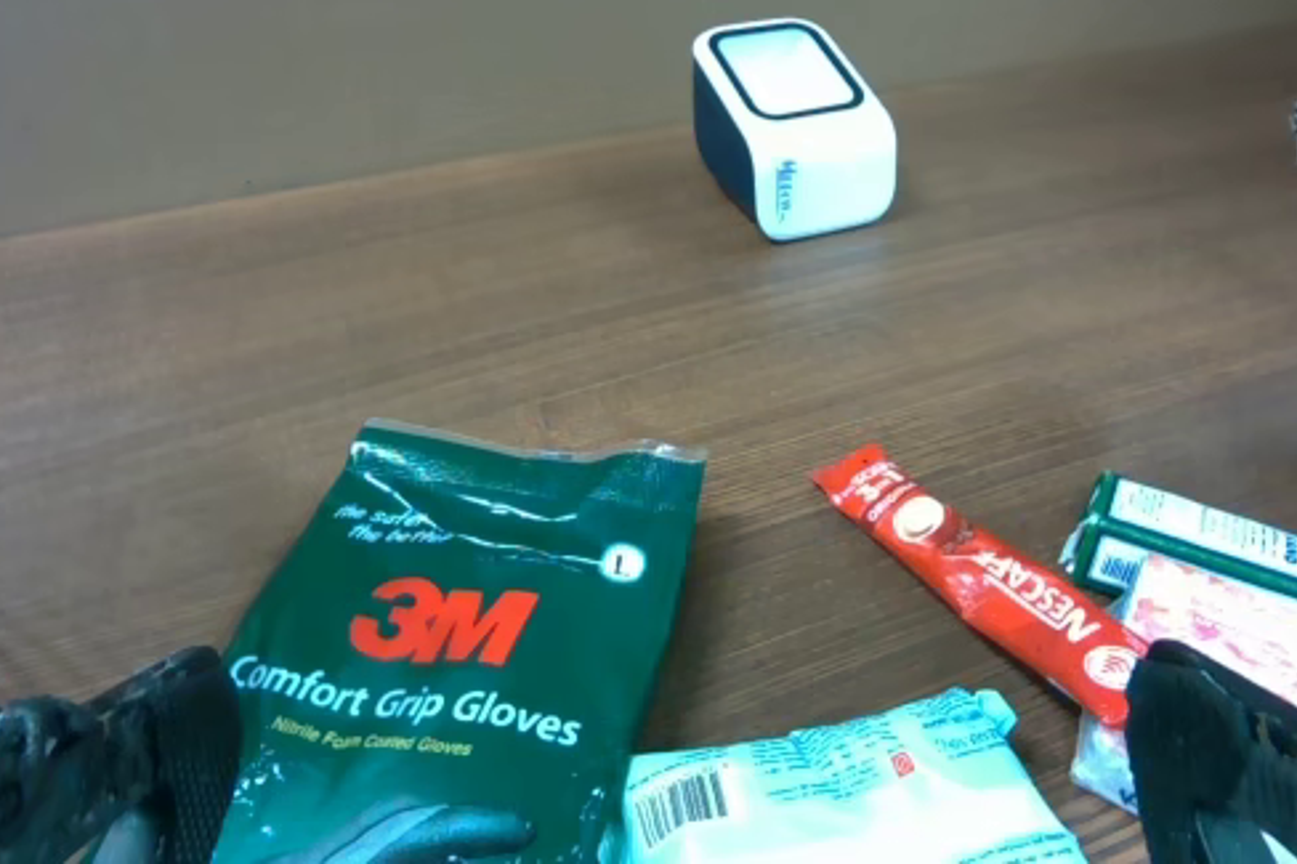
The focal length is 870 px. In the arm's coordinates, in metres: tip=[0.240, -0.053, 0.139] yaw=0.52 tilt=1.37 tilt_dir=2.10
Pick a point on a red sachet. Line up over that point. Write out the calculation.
Red sachet: pixel (1013, 599)
Where the gripper would land: below the picture
Offset right in the picture ≈ 0.096 m
Offset up in the picture ≈ 0.114 m
Picture right, in the arm's axes = (cos(yaw), sin(yaw)) = (cos(0.52), sin(0.52)) = (0.868, 0.497)
Picture up, in the arm's axes = (-sin(yaw), cos(yaw)) = (-0.497, 0.868)
Move = offset right × picture right + offset up × picture up = 0.096 × (0.868, 0.497) + 0.114 × (-0.497, 0.868) = (0.027, 0.147) m
Goal = tip + move = (0.240, -0.053) + (0.027, 0.147) = (0.267, 0.094) m
Length of the move = √(0.027² + 0.147²) = 0.149 m
Lined up to begin with (within 0.02 m)? 0.149 ≥ 0.02, so no
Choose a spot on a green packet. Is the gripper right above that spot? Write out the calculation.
Green packet: pixel (447, 652)
Where the gripper would land: below the picture
Offset right in the picture ≈ -0.074 m
Offset up in the picture ≈ 0.098 m
Picture right, in the arm's axes = (cos(yaw), sin(yaw)) = (cos(0.52), sin(0.52)) = (0.868, 0.497)
Picture up, in the arm's axes = (-sin(yaw), cos(yaw)) = (-0.497, 0.868)
Move = offset right × picture right + offset up × picture up = -0.074 × (0.868, 0.497) + 0.098 × (-0.497, 0.868) = (-0.113, 0.048) m
Goal = tip + move = (0.240, -0.053) + (-0.113, 0.048) = (0.127, -0.005) m
Length of the move = √((-0.113)² + 0.048²) = 0.123 m
Lined up (within 0.02 m)? 0.123 ≥ 0.02, so no
